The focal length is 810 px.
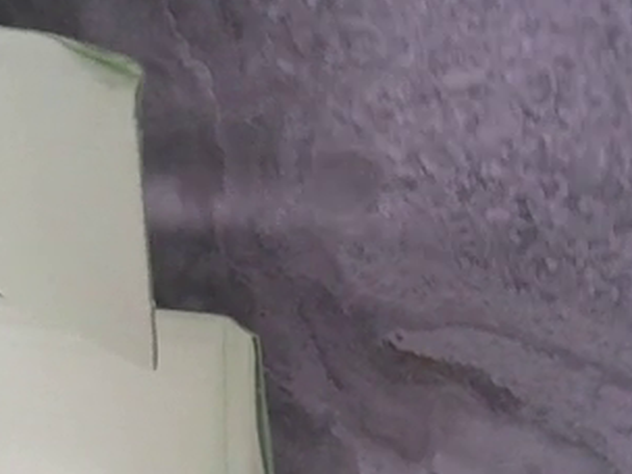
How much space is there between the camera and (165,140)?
129 mm

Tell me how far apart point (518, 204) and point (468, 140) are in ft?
0.039

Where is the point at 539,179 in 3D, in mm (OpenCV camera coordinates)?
(32, -8, 122)

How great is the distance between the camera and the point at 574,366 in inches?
4.78

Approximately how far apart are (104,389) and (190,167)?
37 millimetres

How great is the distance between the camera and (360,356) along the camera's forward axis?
126 millimetres

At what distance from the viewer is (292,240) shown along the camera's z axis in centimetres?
12.7

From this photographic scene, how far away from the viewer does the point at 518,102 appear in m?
0.122

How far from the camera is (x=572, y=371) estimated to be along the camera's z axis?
12.1 cm

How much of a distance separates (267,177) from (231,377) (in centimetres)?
3.2

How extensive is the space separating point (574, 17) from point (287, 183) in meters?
0.047

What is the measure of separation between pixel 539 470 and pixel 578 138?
0.049 metres

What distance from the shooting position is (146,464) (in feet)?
0.387

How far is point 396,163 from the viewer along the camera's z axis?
124 millimetres

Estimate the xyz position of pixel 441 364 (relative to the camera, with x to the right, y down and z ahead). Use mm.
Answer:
(19, 20, 124)

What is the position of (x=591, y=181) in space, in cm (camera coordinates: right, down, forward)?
(3.9, -0.8, 12.1)

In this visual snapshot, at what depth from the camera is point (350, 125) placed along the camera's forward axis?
125mm
